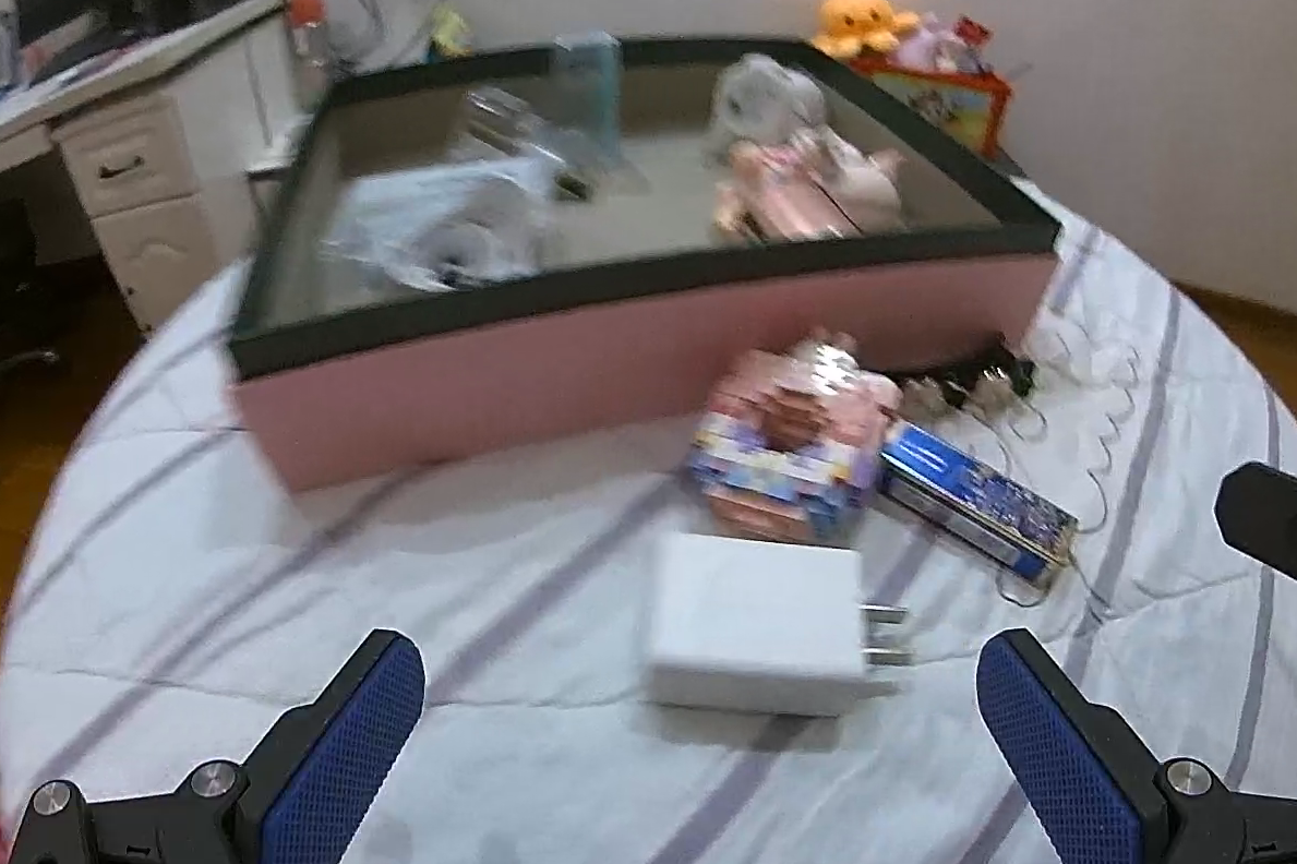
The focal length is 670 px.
Operator: If a ripple spread out evenly in all directions from the camera, which object would it pass second, the white plug charger or the black hair clip?
Robot: the black hair clip
Operator: To get rid of the black hair clip with a single half-width crop, which side should I cut away, left or right?
Robot: right
Operator: With y measured downward from the top of the image, whose center has the higher y number, the pink block toy or the white plug charger?
Robot: the white plug charger
Operator: Which of the white plug charger or the black hair clip could a straight wire from the camera reach only using the longer length?
Robot: the black hair clip
Operator: If the gripper drifted off the black hair clip and ended up over the white plug charger, which way did it drift, right or left?
Robot: left
Operator: A cursor meant for the white plug charger was placed on the blue patterned bar by mistake. Which direction, as seen in this photo, corrects it: left or right?
Robot: left
